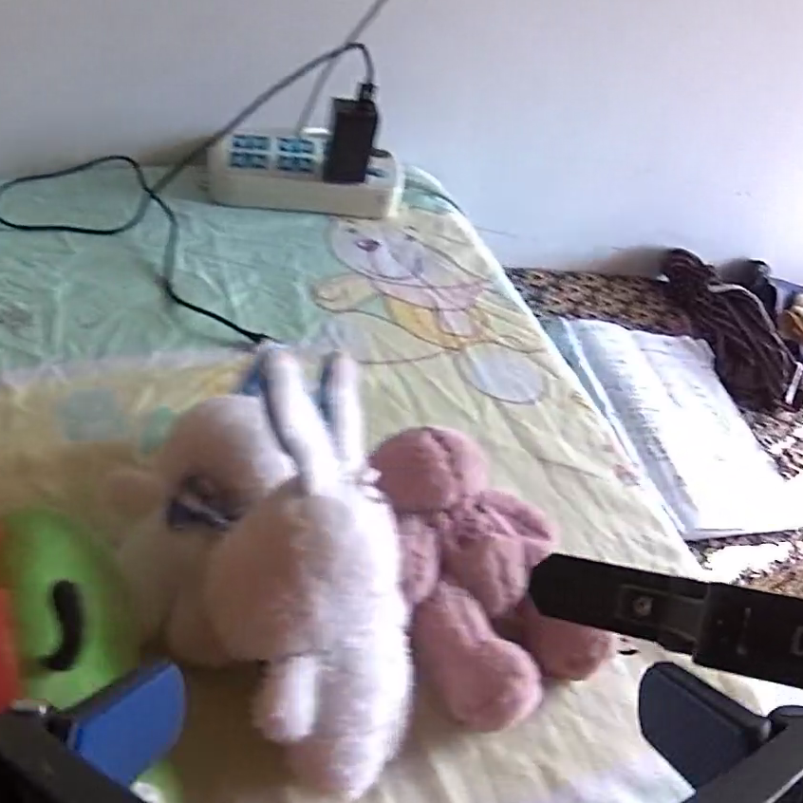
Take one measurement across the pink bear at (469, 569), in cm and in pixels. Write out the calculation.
Real size ≈ 14.4 cm
Edge pixels: (397, 433), (539, 702)
Size in the image = √((539 − 397)² + (702 − 433)²) = 304 px
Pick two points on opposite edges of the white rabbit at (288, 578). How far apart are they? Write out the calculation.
Real size ≈ 7.3 cm
Edge pixels: (204, 588), (399, 565)
Size in the image = √((399 − 204)² + (588 − 565)²) = 196 px
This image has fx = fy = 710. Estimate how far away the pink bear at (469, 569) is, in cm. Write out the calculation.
Distance from the camera = focal length × real size ÷ size in the image = 710 × 14.4 ÷ 304 = 33.6 cm
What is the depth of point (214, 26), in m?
0.487
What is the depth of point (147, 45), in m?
0.477
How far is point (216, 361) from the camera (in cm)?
42.3
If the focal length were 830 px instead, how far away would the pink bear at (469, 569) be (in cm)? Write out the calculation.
Distance from the camera = focal length × real size ÷ size in the image = 830 × 14.4 ÷ 304 = 39.3 cm
